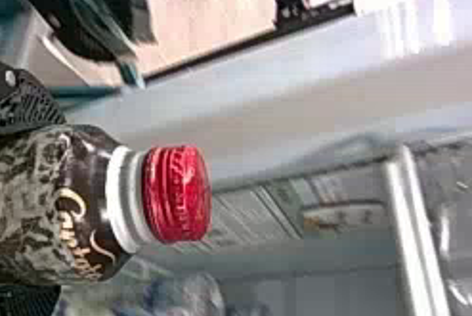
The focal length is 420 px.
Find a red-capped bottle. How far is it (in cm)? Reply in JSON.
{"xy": [33, 207], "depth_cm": 12.7}
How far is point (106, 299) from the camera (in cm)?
32.5
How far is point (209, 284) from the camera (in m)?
0.322
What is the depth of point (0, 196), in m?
0.132
